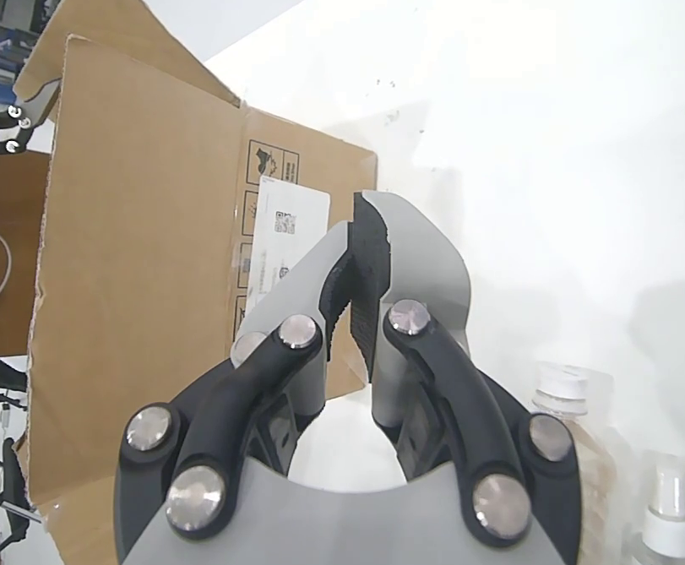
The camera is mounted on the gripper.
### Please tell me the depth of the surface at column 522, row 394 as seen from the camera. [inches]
12.0 inches

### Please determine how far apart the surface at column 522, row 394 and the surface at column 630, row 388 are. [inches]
2.9 inches

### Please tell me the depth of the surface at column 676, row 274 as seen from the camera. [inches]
9.2 inches

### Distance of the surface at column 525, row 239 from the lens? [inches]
11.7 inches

